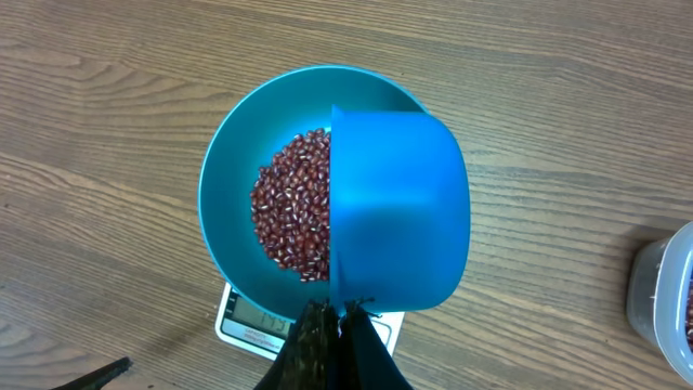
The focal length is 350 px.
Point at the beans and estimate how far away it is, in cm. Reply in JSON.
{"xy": [289, 211], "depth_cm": 26.7}
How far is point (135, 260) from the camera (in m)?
0.342
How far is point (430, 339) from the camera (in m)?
0.298
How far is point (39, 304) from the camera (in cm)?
34.8
